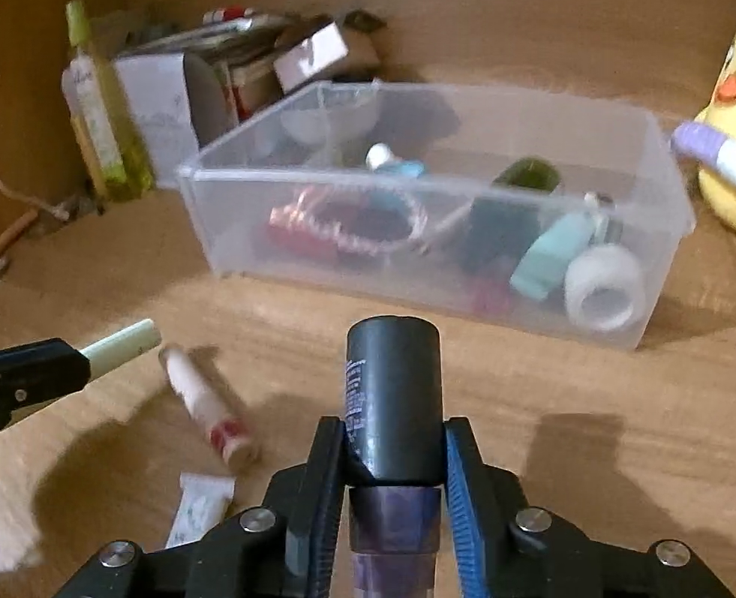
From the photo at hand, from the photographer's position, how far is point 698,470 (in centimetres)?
14.3

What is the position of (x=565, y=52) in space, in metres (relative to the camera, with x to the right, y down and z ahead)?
(0.171, -0.220, 0.340)

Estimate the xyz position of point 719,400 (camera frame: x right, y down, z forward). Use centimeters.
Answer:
(16.2, 4.5, 16.5)

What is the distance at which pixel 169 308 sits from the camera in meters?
0.273

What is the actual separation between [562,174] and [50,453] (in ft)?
1.220

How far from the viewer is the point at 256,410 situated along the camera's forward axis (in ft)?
0.666

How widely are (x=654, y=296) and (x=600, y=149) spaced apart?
6.12 inches

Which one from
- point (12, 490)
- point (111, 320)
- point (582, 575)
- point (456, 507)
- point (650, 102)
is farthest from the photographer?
point (650, 102)

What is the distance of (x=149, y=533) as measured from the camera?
0.513 ft

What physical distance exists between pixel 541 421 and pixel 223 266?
8.29 inches

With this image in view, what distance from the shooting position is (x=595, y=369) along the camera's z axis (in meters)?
0.193

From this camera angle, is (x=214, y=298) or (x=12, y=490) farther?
(x=214, y=298)

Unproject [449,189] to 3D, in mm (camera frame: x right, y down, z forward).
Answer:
(33, -45, 184)

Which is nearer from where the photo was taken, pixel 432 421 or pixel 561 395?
pixel 432 421

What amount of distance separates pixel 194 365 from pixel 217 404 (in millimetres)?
38

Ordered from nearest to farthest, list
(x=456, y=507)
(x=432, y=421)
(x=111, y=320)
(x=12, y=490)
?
(x=456, y=507), (x=432, y=421), (x=12, y=490), (x=111, y=320)

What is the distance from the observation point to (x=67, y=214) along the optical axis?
412mm

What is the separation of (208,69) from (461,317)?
308mm

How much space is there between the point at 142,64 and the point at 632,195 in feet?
1.378

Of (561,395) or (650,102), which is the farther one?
(650,102)

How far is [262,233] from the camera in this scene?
25.1 centimetres

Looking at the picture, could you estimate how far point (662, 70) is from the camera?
1.003ft

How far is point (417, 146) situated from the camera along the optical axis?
34.5cm
